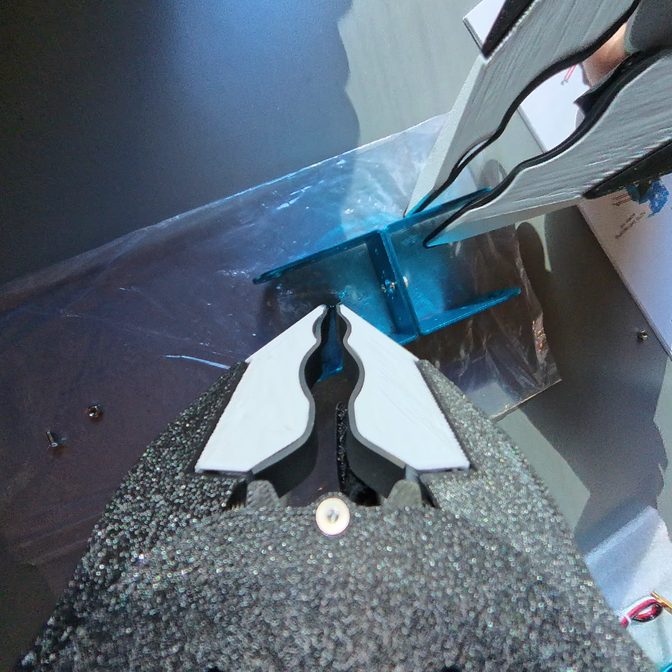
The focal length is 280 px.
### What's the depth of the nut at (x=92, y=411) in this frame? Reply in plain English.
The camera is separated from the nut at (x=92, y=411) by 14.2cm.

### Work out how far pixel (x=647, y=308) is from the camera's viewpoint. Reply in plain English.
The picture puts pixel (x=647, y=308) at a depth of 18.9cm.

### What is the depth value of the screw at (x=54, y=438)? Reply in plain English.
From where the picture was taken, the screw at (x=54, y=438) is about 14.0cm away.

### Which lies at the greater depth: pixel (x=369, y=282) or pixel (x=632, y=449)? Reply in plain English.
Seen from the camera, of pixel (x=369, y=282) and pixel (x=632, y=449) the further one is pixel (x=632, y=449).

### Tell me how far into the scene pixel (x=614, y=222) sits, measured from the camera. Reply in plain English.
The z-distance from the camera to pixel (x=614, y=222) is 17.8cm.

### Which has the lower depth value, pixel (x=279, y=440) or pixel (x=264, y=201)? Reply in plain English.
Out of pixel (x=279, y=440) and pixel (x=264, y=201), closest to the camera is pixel (x=279, y=440).

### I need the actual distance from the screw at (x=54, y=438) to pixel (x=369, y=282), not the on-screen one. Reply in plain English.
The estimated distance from pixel (x=369, y=282) to the screw at (x=54, y=438) is 17.9cm.

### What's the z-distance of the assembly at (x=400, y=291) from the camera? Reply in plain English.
The picture puts the assembly at (x=400, y=291) at a depth of 13.9cm.

